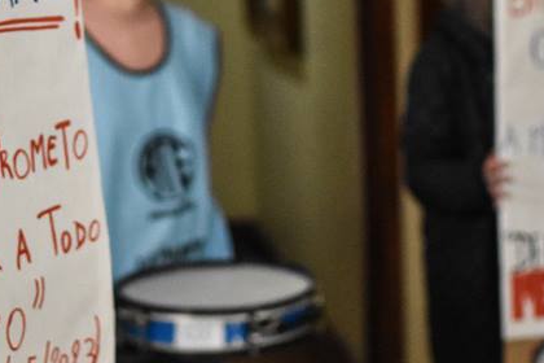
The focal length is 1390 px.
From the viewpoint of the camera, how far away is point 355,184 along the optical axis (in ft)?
13.7

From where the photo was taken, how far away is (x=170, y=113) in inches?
94.9

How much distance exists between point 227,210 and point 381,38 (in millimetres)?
3440

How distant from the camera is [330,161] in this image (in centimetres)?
464

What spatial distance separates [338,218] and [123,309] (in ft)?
7.76

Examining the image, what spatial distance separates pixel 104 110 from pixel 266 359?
265cm

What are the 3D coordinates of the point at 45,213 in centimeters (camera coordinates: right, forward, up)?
(-23, 143, -3)

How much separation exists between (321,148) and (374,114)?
131cm

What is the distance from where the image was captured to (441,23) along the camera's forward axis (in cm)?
248

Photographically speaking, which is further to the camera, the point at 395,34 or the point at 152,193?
the point at 395,34

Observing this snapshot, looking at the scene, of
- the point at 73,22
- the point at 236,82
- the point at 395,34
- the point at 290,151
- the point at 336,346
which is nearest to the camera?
the point at 73,22

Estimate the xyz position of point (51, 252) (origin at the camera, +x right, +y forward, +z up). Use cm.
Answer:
(-23, 144, -7)

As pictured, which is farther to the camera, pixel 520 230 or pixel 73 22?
pixel 520 230

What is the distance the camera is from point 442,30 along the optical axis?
2465 millimetres

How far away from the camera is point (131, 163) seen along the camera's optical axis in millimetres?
2356

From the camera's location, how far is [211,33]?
2538 mm

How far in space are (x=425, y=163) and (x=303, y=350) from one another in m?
2.63

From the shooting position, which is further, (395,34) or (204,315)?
(395,34)

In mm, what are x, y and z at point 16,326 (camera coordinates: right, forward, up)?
(-258, 1392, -146)

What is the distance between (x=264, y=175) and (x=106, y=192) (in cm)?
408

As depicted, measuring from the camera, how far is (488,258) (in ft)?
8.09

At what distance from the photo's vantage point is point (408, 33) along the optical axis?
3.42 metres

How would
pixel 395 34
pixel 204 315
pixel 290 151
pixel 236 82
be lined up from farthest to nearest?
1. pixel 236 82
2. pixel 290 151
3. pixel 395 34
4. pixel 204 315
